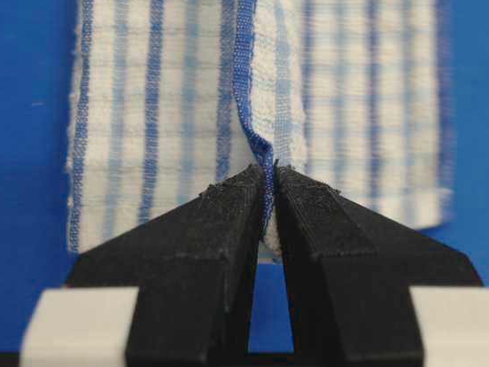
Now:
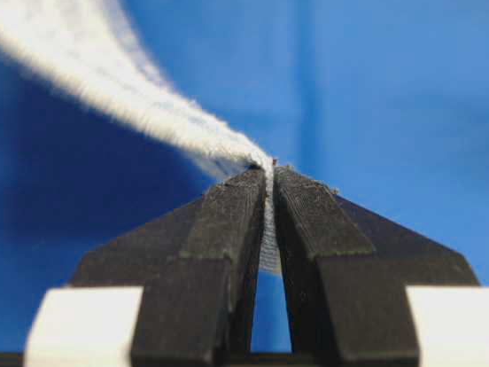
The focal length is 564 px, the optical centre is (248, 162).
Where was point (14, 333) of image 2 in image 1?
[3, 229]
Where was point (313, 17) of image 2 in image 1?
out of view
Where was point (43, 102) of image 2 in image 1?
out of view
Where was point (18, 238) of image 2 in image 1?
[0, 104]
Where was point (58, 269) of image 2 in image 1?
[57, 145]
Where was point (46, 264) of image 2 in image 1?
[40, 138]
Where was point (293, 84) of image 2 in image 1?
out of view
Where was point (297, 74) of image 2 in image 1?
out of view
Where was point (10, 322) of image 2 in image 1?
out of view
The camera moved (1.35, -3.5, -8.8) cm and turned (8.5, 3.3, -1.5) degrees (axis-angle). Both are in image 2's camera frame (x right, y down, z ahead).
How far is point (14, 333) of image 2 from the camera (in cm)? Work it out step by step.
Match in image 1: (3, 229)
Lens distortion: small
With the camera's turn undone = (3, 229) rotated by (-8.5, -3.3, 1.5) degrees = (-47, 312)
Parallax in x = -47 - 14 = -61 px
Pixels from centre = -47 - 248 = -295 px
Depth = (focal length * move right - pixels from centre * move ahead) / parallax = (564 * 1.35 - (-295) * (-8.8)) / (-61) = (761.4 - 2596) / (-61) = -1834.6 / (-61) = 30.1 cm
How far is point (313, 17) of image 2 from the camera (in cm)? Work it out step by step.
Match in image 1: out of view, so can't triangulate
Depth by eye: about 36.8 cm
